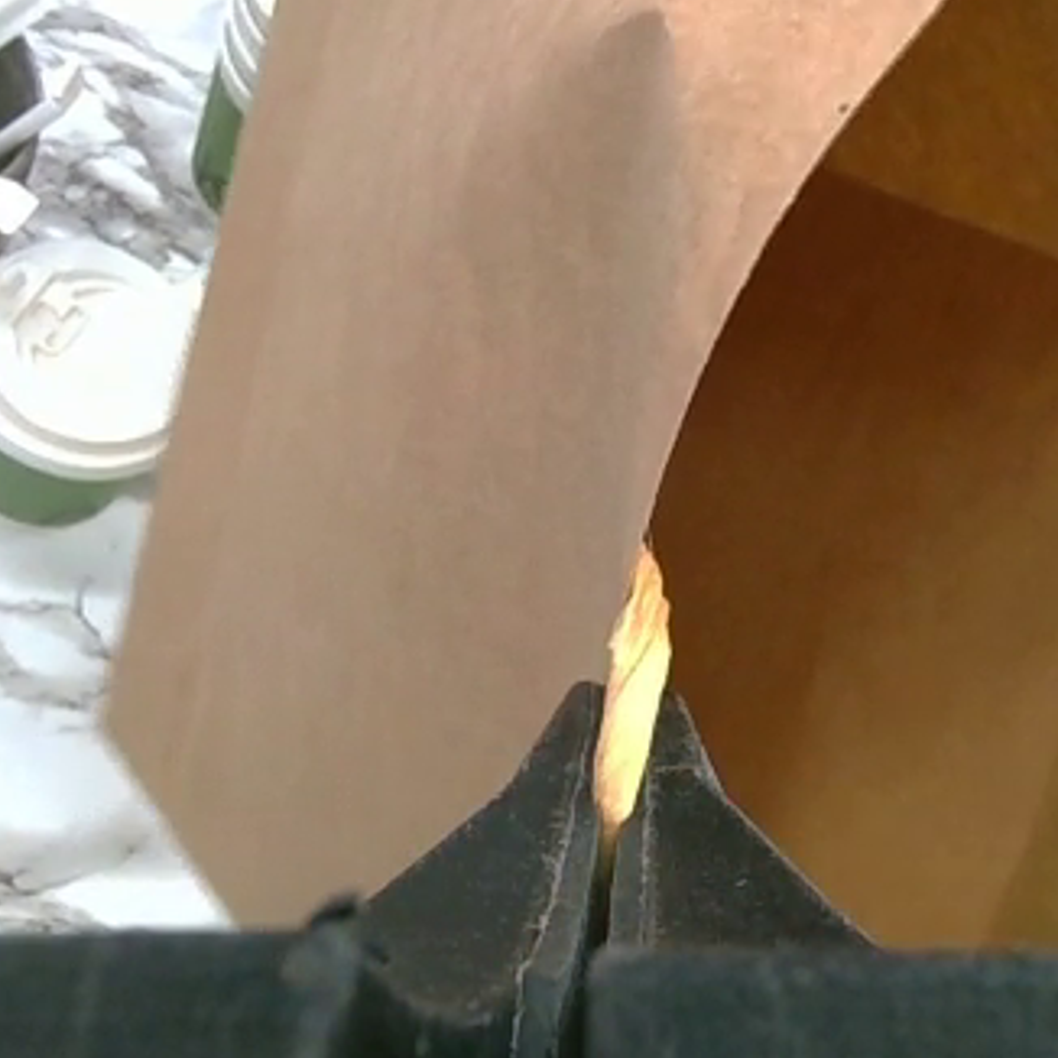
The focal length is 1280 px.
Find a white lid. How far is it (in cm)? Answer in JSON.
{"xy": [66, 342], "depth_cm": 44.1}
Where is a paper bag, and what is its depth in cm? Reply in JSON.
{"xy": [751, 173], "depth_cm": 11.2}
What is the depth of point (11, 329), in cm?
42.9
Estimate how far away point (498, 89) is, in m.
0.160
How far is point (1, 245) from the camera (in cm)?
44.9
